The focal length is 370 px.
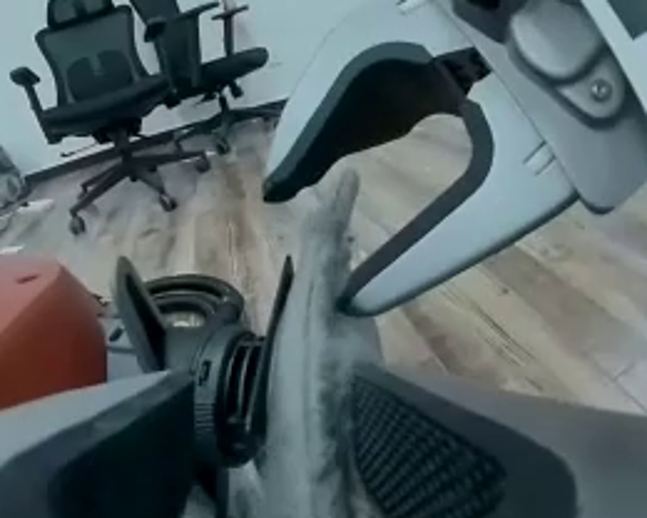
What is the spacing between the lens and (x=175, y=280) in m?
0.832

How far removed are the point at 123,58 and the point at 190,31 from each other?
375 millimetres

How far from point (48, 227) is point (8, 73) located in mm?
1430

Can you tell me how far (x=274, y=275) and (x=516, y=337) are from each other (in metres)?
0.521

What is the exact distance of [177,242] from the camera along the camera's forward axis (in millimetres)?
1104

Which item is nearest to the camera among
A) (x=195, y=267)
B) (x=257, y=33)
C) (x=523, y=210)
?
(x=523, y=210)

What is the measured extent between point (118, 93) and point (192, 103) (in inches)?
48.32

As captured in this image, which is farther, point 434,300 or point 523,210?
point 434,300

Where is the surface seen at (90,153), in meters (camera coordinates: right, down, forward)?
(-1.642, -0.712, 2.268)

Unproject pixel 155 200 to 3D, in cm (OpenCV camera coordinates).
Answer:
(-69.9, -23.2, 145.4)

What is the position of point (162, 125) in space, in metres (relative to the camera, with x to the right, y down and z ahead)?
(-1.105, -0.907, 2.325)

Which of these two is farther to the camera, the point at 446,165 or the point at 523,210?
the point at 446,165

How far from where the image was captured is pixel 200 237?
43.85 inches

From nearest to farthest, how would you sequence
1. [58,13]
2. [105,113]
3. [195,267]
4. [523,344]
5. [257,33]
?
[523,344]
[195,267]
[105,113]
[58,13]
[257,33]

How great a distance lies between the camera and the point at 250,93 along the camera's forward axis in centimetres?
239.4

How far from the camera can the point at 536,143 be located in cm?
10.4

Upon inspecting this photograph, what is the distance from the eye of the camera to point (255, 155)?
1.712 m

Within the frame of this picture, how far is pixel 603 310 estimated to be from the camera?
0.607 metres

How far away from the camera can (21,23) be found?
165.8cm

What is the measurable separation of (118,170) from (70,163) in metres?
1.240

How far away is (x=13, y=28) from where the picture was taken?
1.655 m

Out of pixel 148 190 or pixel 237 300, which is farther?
pixel 148 190

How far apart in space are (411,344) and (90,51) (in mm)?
1935
